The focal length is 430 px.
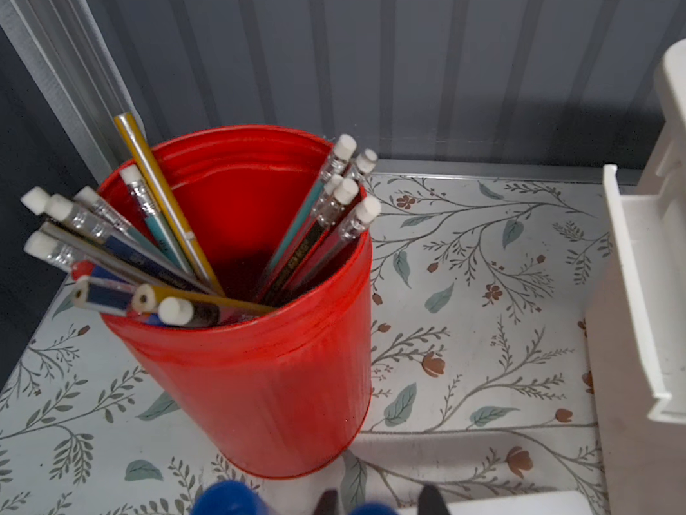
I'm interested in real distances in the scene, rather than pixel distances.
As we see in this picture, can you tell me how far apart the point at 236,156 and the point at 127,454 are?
7.20 inches

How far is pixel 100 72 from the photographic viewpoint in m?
0.41

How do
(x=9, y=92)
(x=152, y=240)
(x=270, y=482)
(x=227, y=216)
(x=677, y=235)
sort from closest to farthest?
(x=677, y=235)
(x=152, y=240)
(x=227, y=216)
(x=270, y=482)
(x=9, y=92)

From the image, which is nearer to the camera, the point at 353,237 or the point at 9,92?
the point at 353,237

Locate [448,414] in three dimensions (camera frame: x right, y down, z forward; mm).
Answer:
(67, 92, 267)

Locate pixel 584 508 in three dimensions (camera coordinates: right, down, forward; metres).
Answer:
(0.110, 0.107, 0.187)

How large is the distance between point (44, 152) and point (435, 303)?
1.142 ft

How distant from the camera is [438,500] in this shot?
0.09 meters

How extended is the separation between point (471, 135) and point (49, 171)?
380mm

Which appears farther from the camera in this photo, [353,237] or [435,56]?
[435,56]

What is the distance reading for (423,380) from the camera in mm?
281

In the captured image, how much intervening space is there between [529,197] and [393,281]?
0.491 ft

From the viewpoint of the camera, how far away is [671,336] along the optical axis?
0.417 feet

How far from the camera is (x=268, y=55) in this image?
386 mm

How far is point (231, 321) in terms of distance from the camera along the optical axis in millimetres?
146

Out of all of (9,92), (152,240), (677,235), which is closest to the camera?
(677,235)

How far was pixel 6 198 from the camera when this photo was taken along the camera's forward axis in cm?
35.4

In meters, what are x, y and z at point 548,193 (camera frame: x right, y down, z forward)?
(0.184, -0.053, 0.373)

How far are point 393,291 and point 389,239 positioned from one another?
4.9cm

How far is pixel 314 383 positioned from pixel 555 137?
35.2 cm

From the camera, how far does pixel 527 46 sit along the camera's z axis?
1.146 feet

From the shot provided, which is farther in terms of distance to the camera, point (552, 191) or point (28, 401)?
point (552, 191)

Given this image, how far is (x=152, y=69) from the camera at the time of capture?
1.354 feet
